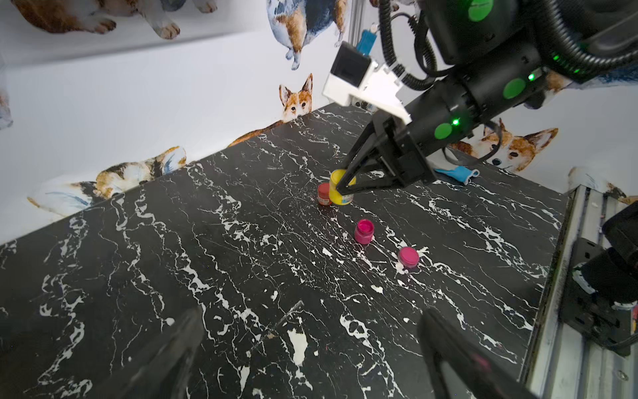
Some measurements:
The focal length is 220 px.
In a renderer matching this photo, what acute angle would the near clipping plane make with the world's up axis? 45°
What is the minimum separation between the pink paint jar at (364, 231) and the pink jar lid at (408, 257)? 5 cm
